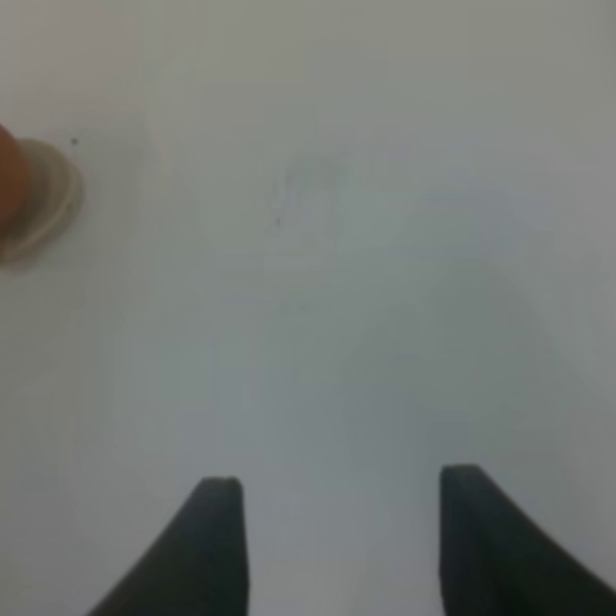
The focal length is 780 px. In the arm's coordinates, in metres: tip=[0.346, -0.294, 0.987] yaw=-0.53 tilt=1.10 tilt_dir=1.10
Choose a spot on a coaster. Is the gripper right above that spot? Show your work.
Coaster: at (51, 195)
Where the gripper would land: below the image
Offset right in the image ≈ -0.184 m
Offset up in the image ≈ 0.342 m
Image right, in the arm's axes = (cos(yaw), sin(yaw)) = (cos(-0.53), sin(-0.53)) = (0.863, -0.506)
Image up, in the arm's axes = (-sin(yaw), cos(yaw)) = (0.506, 0.863)
Move = offset right * image right + offset up * image up = -0.184 * (0.863, -0.506) + 0.342 * (0.506, 0.863) = (0.014, 0.388) m
New position = tip + move = (0.346, -0.294) + (0.014, 0.388) = (0.360, 0.094) m
Distance to move = sqrt(0.014^2 + 0.388^2) = 0.388 m
Lined up (within 0.02 m)? 0.388 >= 0.02, so no
